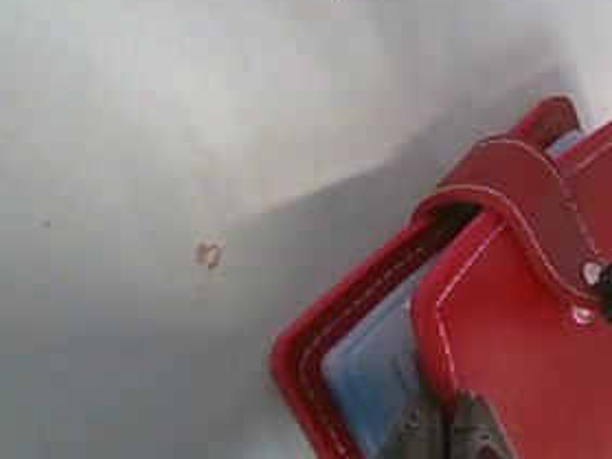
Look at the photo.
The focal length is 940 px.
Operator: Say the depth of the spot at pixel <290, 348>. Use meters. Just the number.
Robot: 0.148
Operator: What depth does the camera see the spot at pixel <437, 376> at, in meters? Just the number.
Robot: 0.136
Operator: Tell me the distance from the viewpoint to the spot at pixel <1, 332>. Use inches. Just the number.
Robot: 4.8
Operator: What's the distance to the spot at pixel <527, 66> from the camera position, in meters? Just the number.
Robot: 0.208
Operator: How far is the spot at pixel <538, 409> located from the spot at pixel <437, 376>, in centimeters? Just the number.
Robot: 2.6
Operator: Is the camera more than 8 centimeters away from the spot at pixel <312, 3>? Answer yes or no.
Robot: Yes
